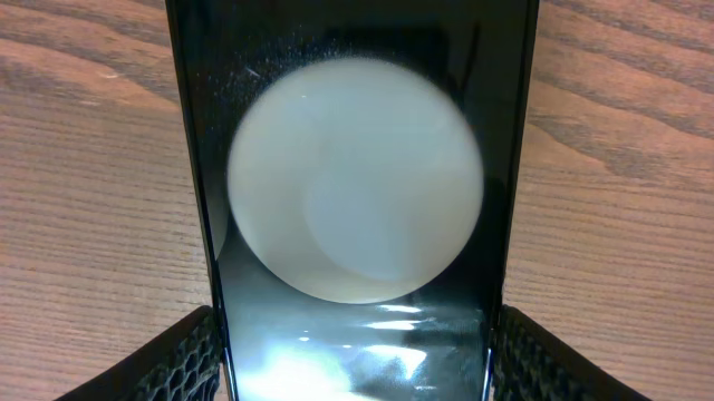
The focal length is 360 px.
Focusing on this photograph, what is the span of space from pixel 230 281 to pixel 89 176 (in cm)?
8.4

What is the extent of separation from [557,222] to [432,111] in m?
0.093

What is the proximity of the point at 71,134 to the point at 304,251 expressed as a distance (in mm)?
106

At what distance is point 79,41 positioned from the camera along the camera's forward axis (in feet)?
0.395

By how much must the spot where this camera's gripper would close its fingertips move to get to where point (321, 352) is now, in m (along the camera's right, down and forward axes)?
(-0.010, 0.008, 0.005)

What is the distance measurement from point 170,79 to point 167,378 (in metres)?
0.098

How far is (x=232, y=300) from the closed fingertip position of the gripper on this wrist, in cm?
3.4

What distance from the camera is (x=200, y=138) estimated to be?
0.085 metres

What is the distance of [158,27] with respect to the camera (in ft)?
0.392

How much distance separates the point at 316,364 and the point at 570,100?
124 mm

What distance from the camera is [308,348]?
0.326 feet

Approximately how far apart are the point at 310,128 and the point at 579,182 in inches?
4.44

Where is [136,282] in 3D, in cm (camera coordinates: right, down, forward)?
(-9.2, 3.4, 14.9)

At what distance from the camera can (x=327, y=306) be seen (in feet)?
0.313

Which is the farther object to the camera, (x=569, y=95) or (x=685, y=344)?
(x=685, y=344)

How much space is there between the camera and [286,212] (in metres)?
0.086

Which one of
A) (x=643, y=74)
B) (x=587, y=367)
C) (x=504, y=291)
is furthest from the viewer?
(x=504, y=291)

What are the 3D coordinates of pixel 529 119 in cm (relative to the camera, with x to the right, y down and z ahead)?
(6.2, -3.0, 13.1)

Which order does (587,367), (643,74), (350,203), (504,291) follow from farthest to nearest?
1. (504,291)
2. (643,74)
3. (350,203)
4. (587,367)

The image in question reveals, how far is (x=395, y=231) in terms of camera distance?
0.287ft

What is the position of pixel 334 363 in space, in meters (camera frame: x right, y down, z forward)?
(-0.007, 0.045, 0.101)

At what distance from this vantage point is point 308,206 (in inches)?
3.36

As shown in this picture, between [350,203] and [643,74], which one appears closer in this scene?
[350,203]

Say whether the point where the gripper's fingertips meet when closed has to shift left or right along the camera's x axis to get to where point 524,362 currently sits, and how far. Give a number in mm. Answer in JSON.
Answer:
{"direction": "right", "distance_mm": 37}

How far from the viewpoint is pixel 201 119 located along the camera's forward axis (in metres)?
0.083

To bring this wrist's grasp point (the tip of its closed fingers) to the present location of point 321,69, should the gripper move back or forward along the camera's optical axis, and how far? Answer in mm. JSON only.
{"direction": "back", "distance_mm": 17}
